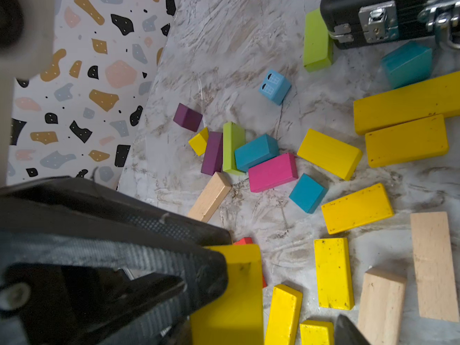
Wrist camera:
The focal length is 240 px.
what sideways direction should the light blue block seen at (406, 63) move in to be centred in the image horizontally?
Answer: Left
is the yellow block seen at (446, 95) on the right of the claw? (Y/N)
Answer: Y
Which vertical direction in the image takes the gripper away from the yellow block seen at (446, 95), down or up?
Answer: Down
